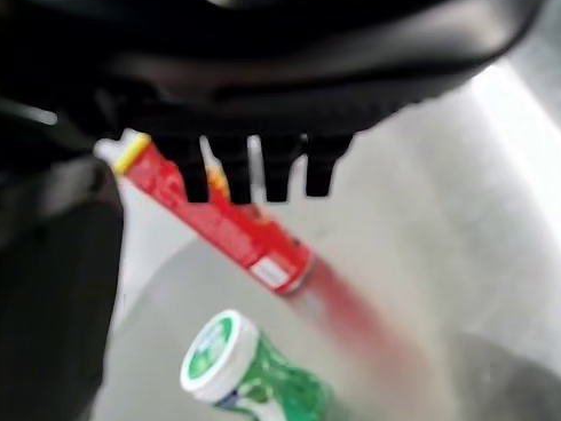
> How far is it from the surface at column 386, row 407 over to the surface at column 368, row 80? Tell me briefly.
Approximately 18.7 centimeters.
> what is distance between the surface at column 103, row 309 and the surface at column 392, row 180
Answer in a sentence.
That's roughly 31.1 centimeters.
> Which has the lower depth value, the surface at column 103, row 309 or the surface at column 392, row 180? Answer in a sentence.
The surface at column 103, row 309 sits closer.
> Give the 3D distance separating the surface at column 36, row 387 and the surface at column 163, row 128. Tell me briefly.
Roughly 5.6 centimeters in a straight line.
